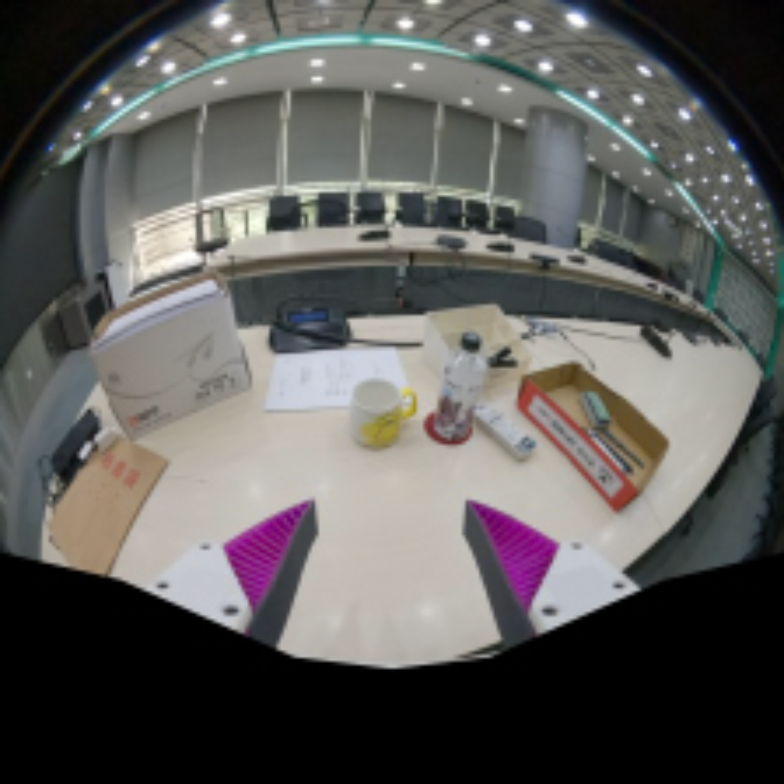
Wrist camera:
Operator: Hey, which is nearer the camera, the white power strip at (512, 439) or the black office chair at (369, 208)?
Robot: the white power strip
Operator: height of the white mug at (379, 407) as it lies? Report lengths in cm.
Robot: 8.7 centimeters
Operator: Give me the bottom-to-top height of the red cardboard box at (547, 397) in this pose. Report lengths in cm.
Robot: 7.0 centimeters
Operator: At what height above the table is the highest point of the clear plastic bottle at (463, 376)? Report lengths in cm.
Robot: 18.8 centimeters
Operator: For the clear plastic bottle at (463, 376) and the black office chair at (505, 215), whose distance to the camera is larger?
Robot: the black office chair
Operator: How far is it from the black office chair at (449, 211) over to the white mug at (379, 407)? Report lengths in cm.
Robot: 547.1 centimeters
